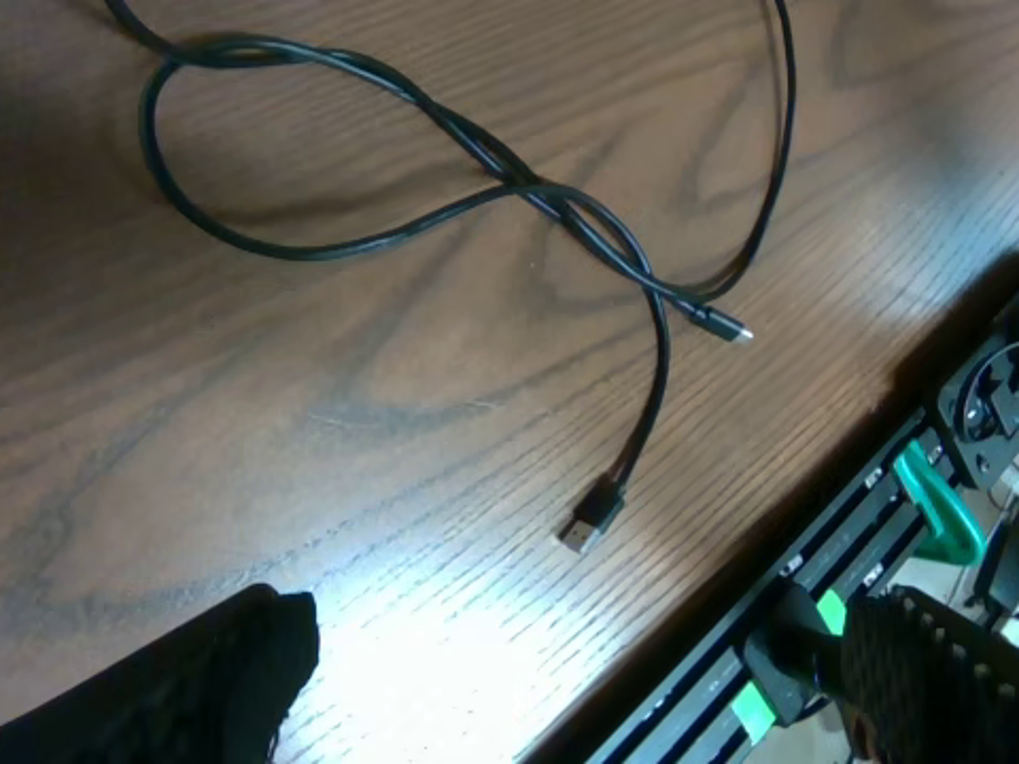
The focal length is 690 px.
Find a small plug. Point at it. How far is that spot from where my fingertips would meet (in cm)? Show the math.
Where the fingertips would meet: at (578, 626), depth ≈ 9.5 cm
Small plug: at (601, 506), depth ≈ 30.5 cm
Forward = object depth − fingertip depth = 30.5 − 9.5 = 21.0 cm
Right of the fingertips ≈ 0.8 cm
Down from the fingertips ≈ 2.1 cm
Distance = √(forward² + right² + down²) = √(21.0² + 0.8² + 2.1²) = 21.1 cm
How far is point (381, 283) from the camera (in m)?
0.27
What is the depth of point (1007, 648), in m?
0.07
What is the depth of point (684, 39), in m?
0.35
